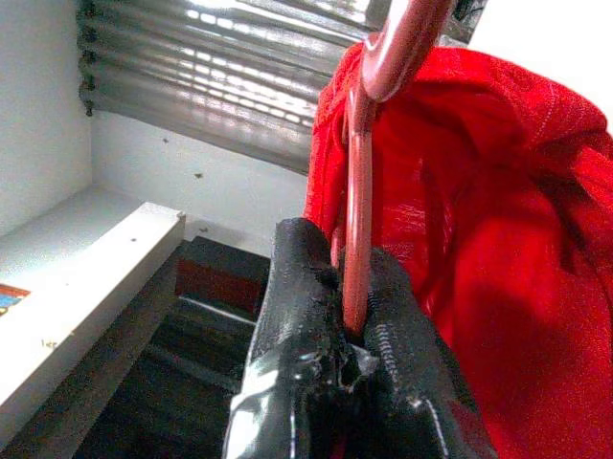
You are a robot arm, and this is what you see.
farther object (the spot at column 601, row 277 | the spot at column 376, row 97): The spot at column 601, row 277.
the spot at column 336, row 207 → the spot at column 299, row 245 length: 1.6 inches.
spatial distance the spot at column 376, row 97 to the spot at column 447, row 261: 4.7 inches.
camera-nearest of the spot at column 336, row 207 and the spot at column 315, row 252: The spot at column 315, row 252.
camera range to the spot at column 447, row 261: 6.5 inches.
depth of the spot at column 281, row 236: 3.4 inches.
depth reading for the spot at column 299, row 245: 3.0 inches.
